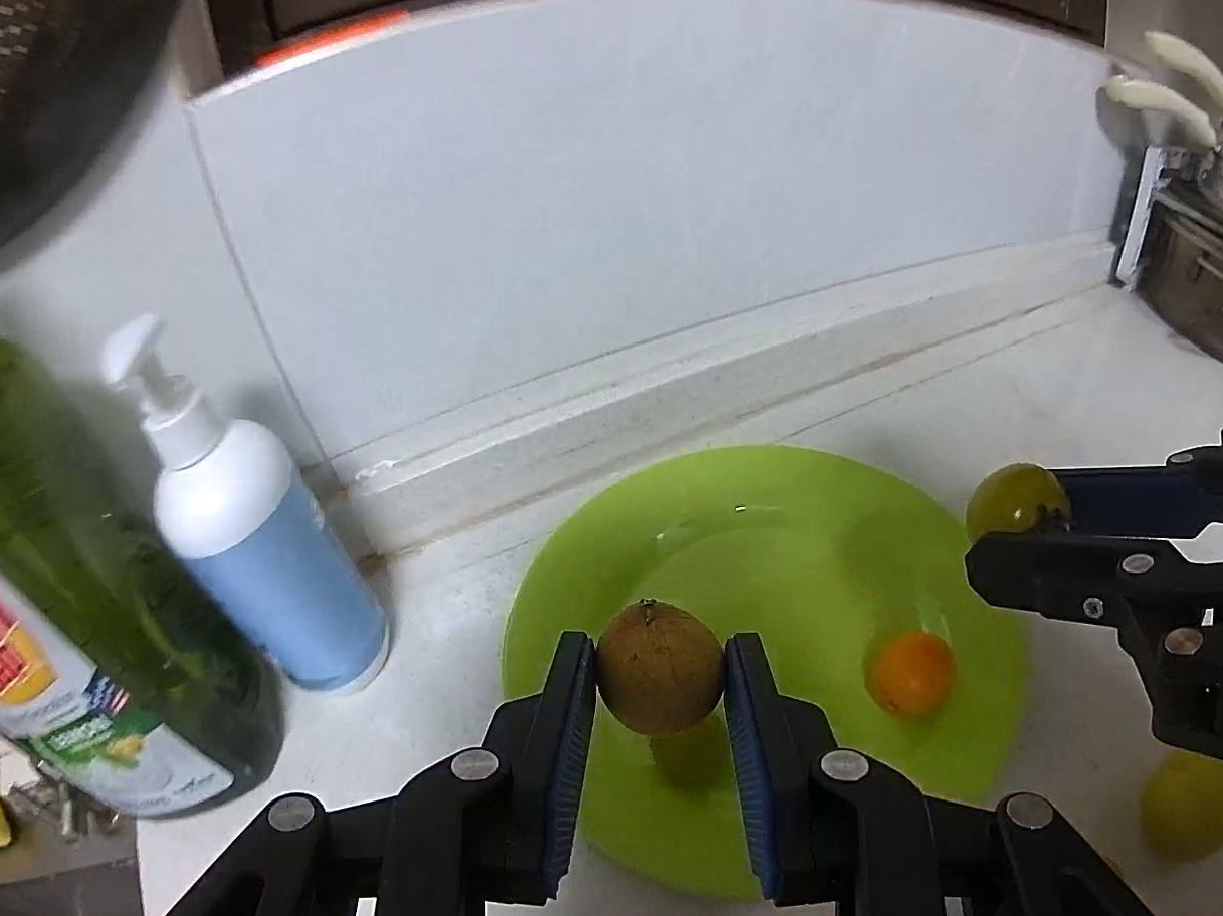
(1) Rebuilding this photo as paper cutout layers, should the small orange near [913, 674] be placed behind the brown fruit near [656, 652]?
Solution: yes
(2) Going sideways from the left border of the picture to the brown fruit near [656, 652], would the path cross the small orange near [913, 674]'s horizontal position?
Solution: no
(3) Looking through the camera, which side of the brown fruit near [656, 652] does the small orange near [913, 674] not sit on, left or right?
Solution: left
